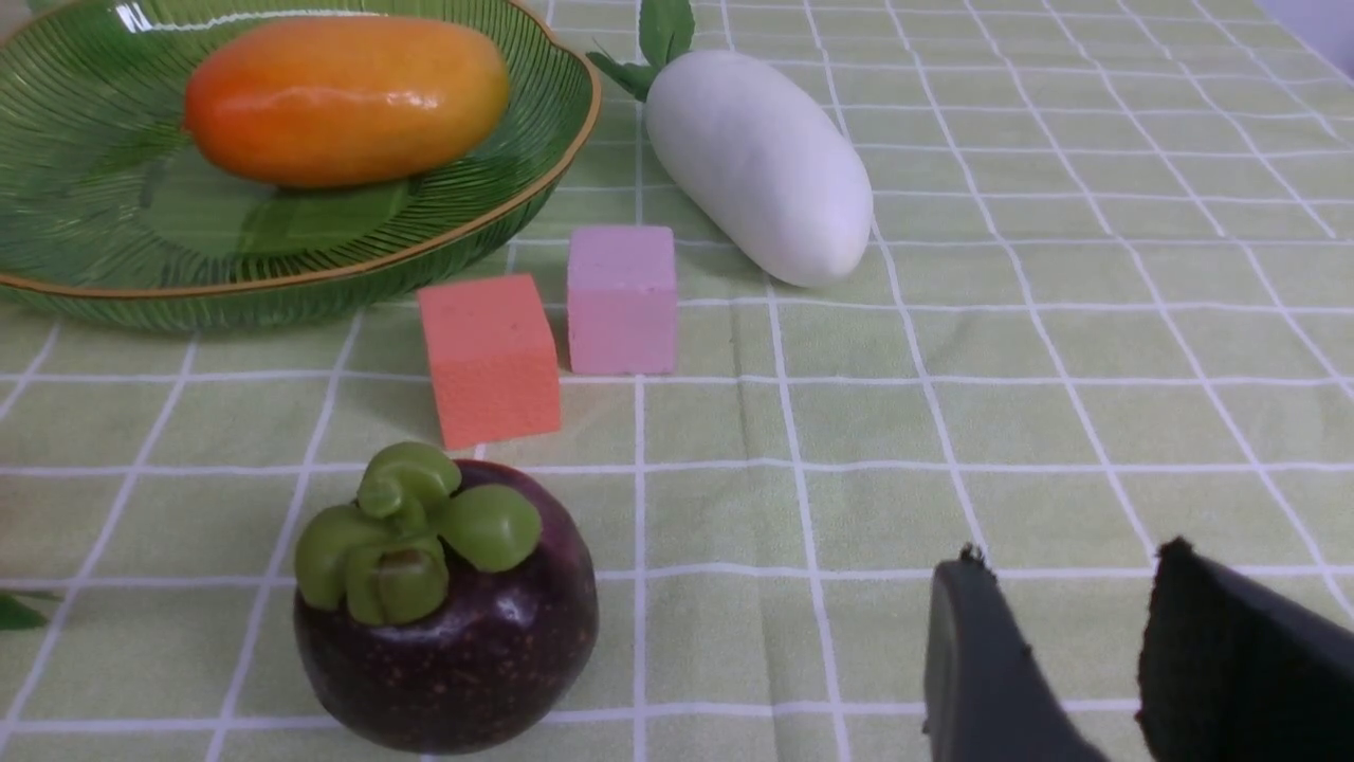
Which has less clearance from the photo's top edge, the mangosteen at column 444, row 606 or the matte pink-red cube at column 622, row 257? the matte pink-red cube
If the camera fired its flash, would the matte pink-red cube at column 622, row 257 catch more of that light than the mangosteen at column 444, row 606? no
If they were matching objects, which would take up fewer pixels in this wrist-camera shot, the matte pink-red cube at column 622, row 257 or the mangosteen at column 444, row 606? the matte pink-red cube
